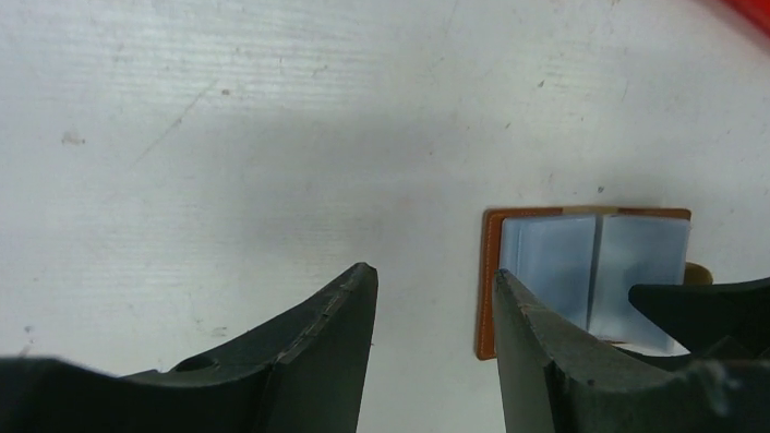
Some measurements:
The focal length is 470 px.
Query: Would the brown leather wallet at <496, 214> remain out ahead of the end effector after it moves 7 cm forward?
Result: yes
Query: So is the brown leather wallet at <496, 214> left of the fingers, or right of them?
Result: right
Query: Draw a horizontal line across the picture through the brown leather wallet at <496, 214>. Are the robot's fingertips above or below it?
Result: below
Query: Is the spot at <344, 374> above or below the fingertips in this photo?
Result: below
